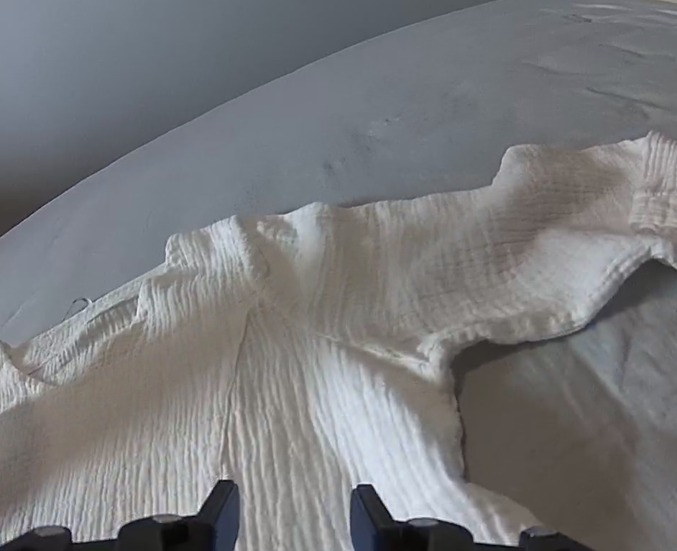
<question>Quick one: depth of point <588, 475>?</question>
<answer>About 18 centimetres</answer>
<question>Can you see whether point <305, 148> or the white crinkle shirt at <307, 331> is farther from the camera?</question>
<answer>Point <305, 148></answer>
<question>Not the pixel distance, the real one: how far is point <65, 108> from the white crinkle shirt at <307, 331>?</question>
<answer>About 177 centimetres</answer>
